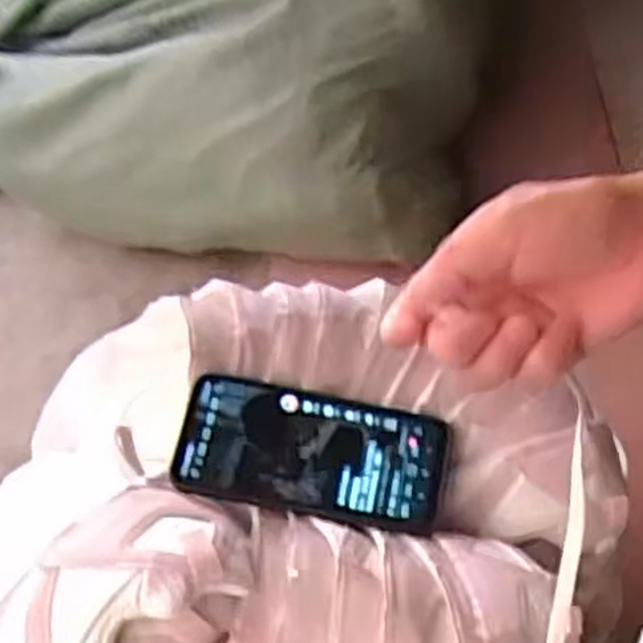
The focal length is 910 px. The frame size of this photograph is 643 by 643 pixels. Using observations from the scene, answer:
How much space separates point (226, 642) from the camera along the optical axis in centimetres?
51.9

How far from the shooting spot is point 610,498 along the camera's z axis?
0.591 m

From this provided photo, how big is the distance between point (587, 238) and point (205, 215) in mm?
935

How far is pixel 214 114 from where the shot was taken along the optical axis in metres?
1.187

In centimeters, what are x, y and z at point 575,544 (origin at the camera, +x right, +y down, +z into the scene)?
(12.5, 10.9, 42.5)

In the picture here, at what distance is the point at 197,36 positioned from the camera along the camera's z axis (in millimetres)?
1196

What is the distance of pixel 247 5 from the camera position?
116.9cm

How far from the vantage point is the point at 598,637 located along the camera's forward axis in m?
0.666

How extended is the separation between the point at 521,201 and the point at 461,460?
0.959ft

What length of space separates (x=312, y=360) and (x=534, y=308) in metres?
0.265

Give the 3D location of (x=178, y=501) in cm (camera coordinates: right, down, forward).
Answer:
(-7.9, 10.6, 55.0)

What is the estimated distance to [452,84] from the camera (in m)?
1.216

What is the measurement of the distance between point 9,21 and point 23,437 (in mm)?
555

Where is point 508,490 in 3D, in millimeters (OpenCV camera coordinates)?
(127, 115, 596)

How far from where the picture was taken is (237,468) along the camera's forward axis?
0.573 metres

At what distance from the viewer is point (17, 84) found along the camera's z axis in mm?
1319

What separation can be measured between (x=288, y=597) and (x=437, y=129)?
84.6 centimetres
